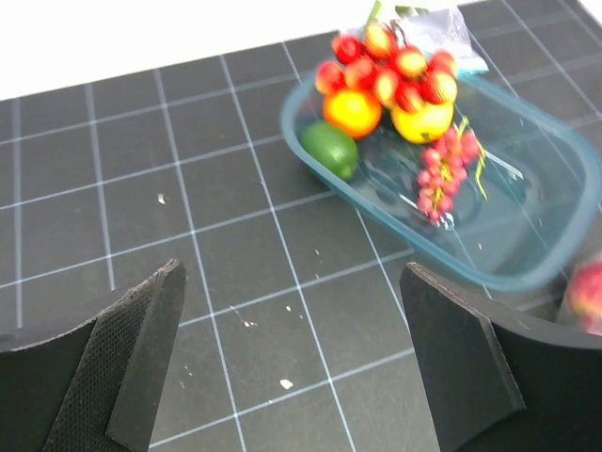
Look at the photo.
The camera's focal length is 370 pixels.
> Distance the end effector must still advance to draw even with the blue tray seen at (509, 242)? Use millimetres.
200mm.
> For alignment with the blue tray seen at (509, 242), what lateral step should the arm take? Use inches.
10.6in right.
